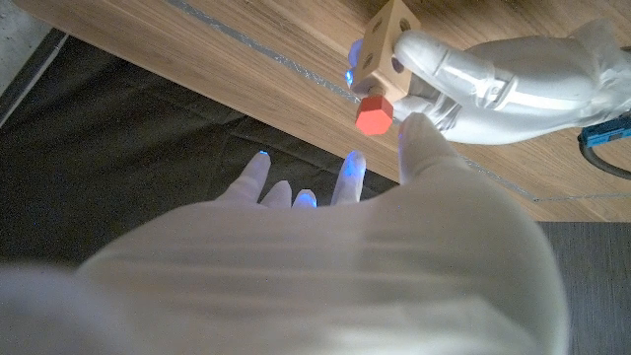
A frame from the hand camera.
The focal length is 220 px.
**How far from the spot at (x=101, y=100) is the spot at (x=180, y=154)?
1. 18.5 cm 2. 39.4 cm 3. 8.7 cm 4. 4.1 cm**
1. 18.5 cm

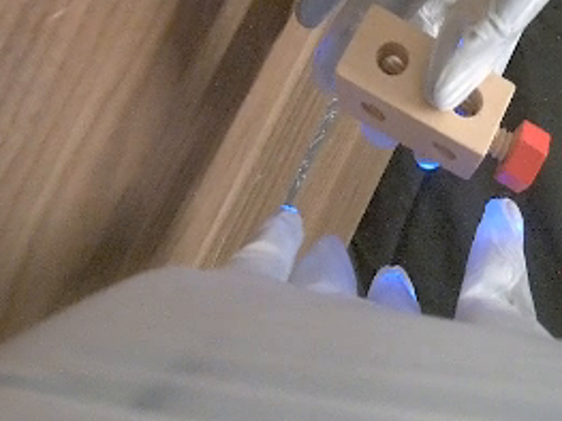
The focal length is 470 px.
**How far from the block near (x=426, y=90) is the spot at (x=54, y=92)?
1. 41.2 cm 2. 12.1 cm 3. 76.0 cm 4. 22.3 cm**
2. 12.1 cm

